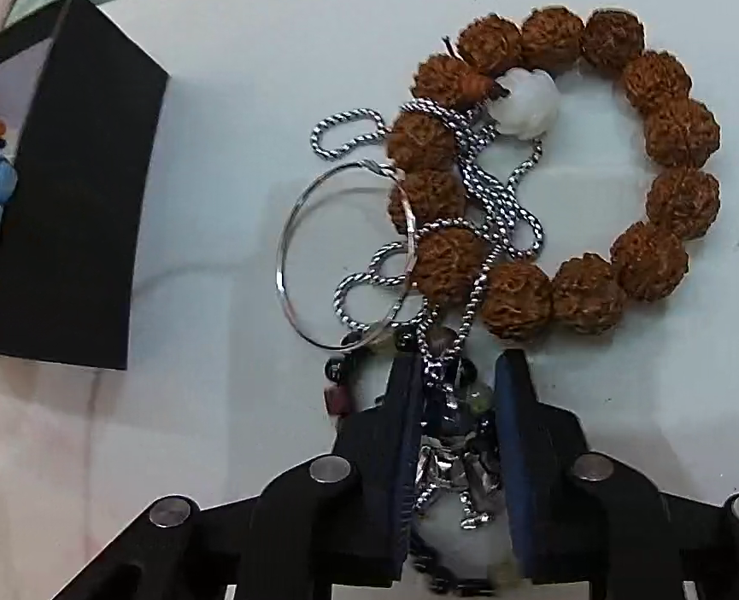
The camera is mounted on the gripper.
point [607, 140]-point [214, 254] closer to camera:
point [607, 140]
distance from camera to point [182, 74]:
18 centimetres
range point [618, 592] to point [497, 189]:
10 centimetres
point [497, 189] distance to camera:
13 centimetres
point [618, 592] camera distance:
5 centimetres
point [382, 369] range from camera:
14 centimetres
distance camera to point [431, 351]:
13 centimetres
